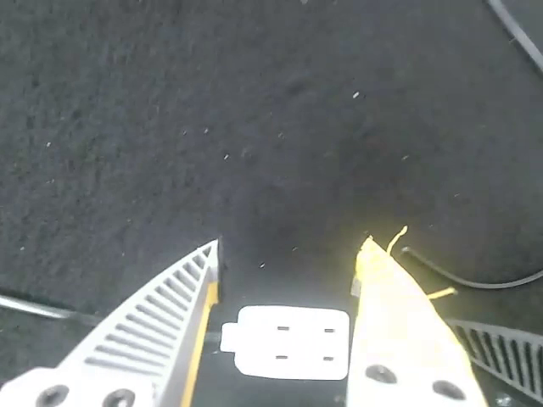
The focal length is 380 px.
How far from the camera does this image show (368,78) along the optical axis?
237 mm

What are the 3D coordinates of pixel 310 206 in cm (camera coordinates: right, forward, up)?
(2.7, 21.0, -0.5)

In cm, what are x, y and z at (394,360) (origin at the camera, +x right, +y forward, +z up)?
(2.6, 7.7, -3.2)

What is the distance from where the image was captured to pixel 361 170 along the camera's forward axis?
222mm

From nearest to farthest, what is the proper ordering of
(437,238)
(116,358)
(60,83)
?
(116,358)
(60,83)
(437,238)

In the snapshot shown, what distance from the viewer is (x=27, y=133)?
0.187 meters

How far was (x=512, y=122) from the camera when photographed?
0.254 metres

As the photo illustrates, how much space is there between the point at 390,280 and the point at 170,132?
0.142 m

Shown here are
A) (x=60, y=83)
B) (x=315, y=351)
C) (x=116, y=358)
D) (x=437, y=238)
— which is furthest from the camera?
(x=437, y=238)

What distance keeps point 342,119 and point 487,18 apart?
0.143m

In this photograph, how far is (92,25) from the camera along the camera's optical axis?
0.674 ft

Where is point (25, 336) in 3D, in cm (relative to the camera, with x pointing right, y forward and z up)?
(-10.3, 16.8, -6.0)

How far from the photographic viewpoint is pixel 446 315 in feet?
0.697

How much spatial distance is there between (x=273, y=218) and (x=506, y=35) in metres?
0.218

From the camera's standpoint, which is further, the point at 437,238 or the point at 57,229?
the point at 437,238

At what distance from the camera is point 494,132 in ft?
0.815

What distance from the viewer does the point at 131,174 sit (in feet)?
0.633

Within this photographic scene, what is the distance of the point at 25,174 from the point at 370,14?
22.0 cm

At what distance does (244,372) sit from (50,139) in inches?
5.62

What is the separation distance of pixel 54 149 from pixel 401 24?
0.725ft

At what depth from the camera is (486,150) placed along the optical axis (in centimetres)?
24.4

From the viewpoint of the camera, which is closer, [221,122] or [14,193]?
[14,193]

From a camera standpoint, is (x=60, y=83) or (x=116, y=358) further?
(x=60, y=83)
